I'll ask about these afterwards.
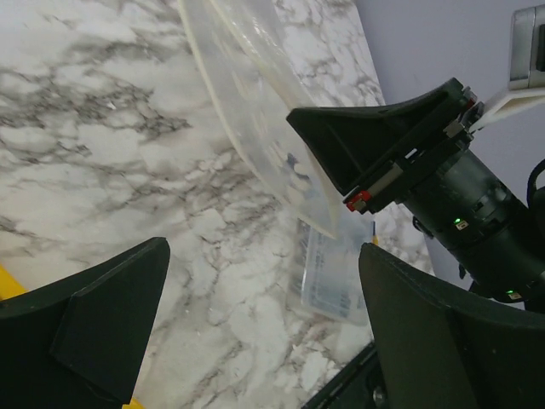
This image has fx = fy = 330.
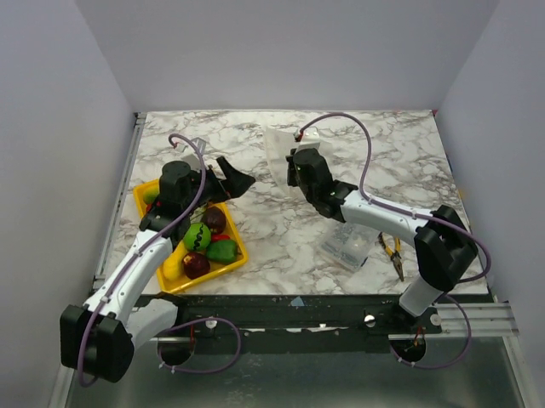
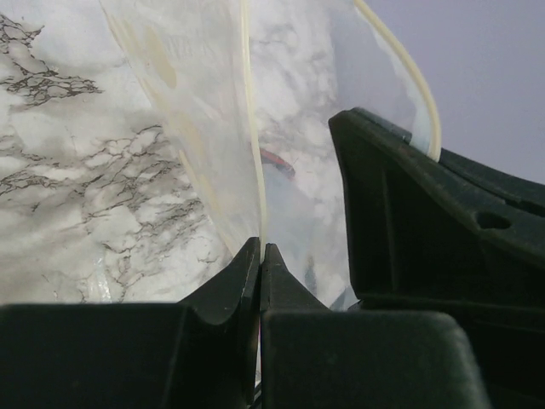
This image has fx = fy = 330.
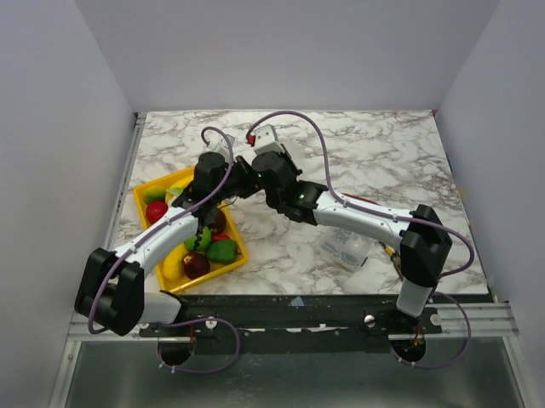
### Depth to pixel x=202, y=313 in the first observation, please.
14.1 inches

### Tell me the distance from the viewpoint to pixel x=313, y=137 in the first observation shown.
10.3 inches

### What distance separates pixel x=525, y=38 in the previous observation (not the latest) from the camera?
22.5 inches

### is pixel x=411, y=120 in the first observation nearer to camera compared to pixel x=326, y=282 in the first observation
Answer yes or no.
Yes

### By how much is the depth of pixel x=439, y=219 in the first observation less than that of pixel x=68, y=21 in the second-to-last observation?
1.9 inches

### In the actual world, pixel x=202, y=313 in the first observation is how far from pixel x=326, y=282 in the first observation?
7.6 inches

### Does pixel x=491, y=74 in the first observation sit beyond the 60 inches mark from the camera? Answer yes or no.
No

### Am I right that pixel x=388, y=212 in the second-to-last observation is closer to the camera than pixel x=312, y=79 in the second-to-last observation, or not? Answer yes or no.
Yes

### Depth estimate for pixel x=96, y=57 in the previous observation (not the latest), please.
11.3 inches

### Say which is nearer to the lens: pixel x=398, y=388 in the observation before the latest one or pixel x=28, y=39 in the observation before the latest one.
Pixel x=398, y=388 in the observation before the latest one

